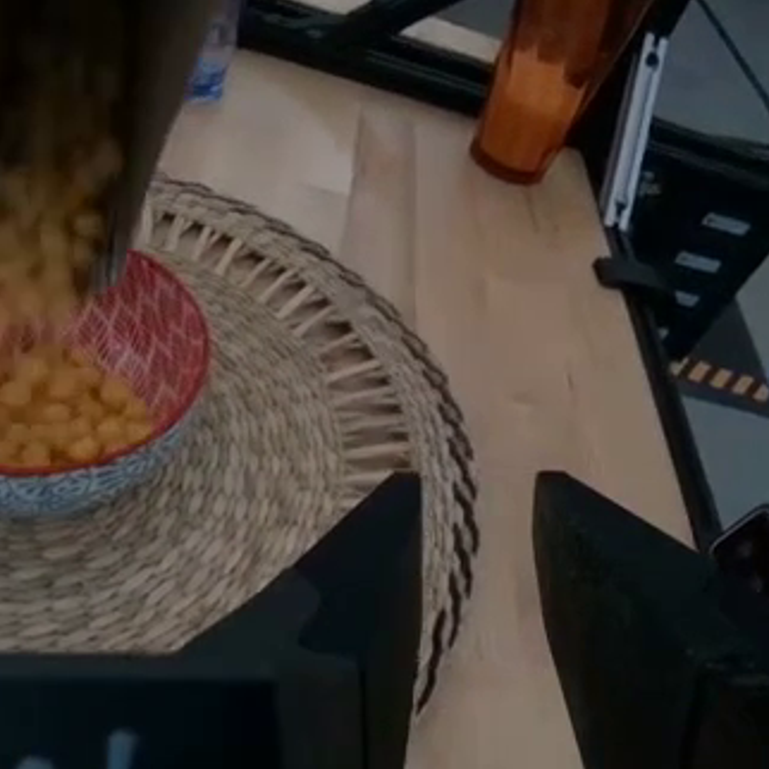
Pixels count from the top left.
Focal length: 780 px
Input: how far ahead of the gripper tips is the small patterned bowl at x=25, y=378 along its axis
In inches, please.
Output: Roughly 6 inches ahead of the tips.
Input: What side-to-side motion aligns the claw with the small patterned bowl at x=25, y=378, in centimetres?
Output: Maybe 15 centimetres to the left.
